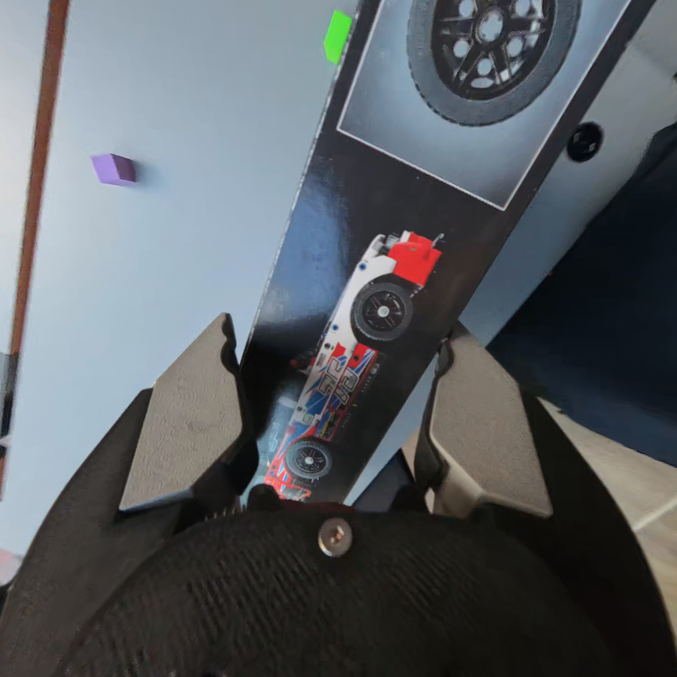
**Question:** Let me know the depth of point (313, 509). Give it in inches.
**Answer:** It's about 5.4 inches away.

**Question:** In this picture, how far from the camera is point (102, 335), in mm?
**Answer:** Estimated at 421 millimeters.

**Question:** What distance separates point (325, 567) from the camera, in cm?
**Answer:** Around 4.6 centimeters.

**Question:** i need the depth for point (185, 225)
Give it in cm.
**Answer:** That's 35.6 centimeters.

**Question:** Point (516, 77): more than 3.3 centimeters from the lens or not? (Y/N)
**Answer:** Y

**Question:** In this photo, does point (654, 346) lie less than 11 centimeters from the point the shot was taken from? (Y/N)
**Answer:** N

